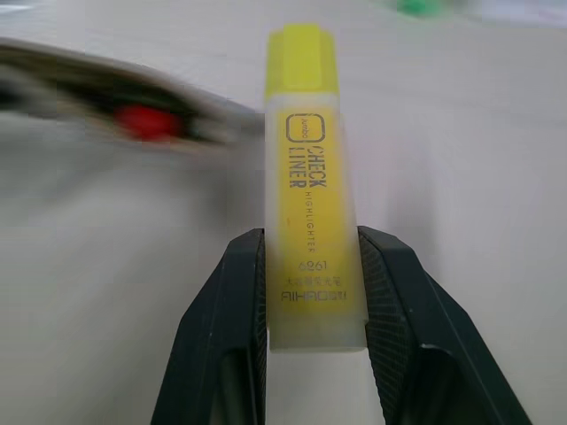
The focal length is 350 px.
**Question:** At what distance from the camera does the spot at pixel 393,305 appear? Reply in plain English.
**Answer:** About 0.066 metres.

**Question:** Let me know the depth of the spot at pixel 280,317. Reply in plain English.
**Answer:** Approximately 0.082 metres.

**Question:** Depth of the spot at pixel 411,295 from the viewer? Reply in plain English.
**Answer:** About 0.066 metres.

